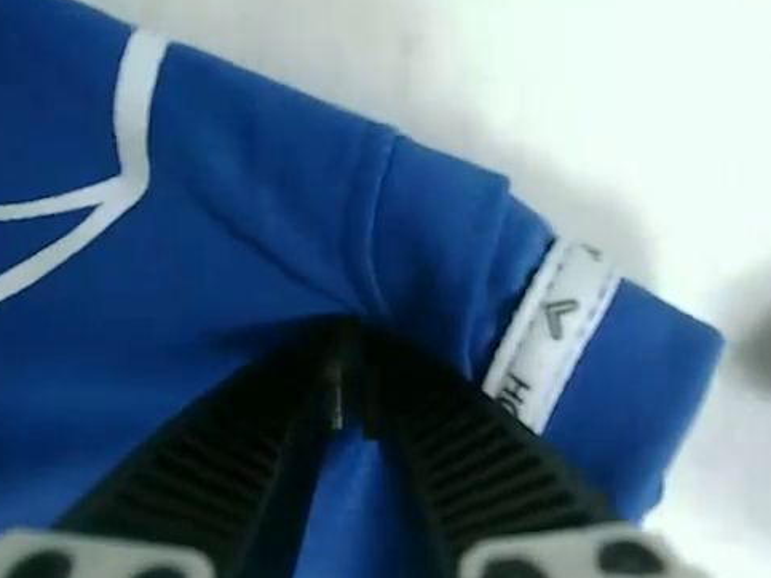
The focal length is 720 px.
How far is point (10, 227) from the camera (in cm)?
11.3
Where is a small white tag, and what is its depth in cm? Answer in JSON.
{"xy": [565, 302], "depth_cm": 11.0}
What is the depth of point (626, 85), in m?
0.108
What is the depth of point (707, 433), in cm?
12.7
